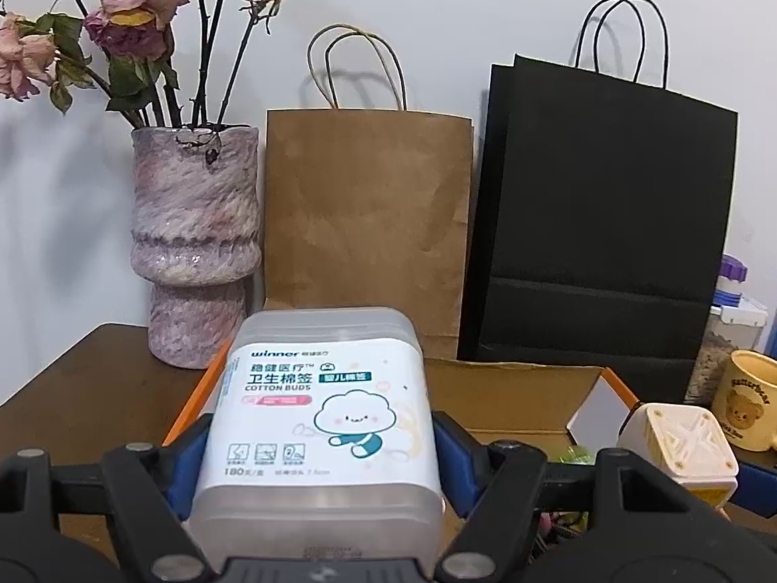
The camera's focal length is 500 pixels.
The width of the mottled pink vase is 0.126m.
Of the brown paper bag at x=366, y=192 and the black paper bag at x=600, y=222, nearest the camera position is the black paper bag.
